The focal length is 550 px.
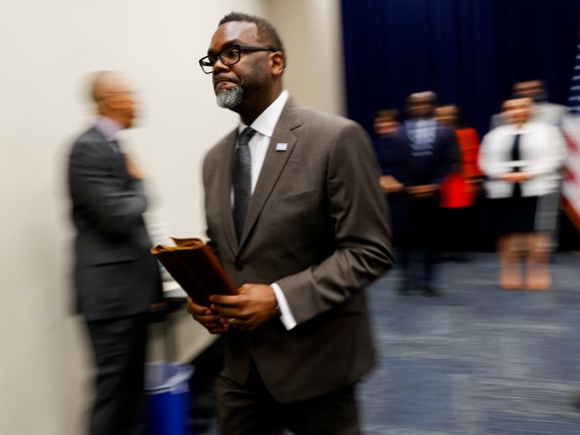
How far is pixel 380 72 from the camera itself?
6.76 m

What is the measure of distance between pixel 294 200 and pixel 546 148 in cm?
360

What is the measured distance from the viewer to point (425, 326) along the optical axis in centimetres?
400

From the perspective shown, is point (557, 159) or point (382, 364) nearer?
point (382, 364)

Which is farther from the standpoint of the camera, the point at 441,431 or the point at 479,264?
the point at 479,264

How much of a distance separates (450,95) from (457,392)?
14.5ft

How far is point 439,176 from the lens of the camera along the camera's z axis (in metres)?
4.45

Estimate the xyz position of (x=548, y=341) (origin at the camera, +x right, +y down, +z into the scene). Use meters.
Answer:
(1.67, 0.80, 3.52)

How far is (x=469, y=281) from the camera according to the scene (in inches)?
206

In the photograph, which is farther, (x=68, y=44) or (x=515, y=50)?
(x=515, y=50)

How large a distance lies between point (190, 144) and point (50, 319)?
5.70 feet

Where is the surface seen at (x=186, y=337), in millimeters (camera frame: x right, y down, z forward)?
(-658, 764, 3496)

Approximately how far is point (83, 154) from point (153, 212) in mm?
1140

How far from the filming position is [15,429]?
6.55 feet

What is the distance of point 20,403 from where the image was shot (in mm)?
2024

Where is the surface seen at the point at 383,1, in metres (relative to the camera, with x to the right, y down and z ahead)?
(1.13, -2.62, 6.63)

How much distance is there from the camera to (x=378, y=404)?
282 centimetres

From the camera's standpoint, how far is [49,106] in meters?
2.23

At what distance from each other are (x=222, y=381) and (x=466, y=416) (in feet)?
5.18

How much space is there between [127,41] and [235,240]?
1.94 meters

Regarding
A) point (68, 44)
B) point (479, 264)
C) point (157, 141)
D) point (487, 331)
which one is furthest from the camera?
point (479, 264)

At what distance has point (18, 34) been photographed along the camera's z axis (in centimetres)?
205

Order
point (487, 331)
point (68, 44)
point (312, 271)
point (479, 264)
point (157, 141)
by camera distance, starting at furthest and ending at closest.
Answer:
point (479, 264)
point (487, 331)
point (157, 141)
point (68, 44)
point (312, 271)
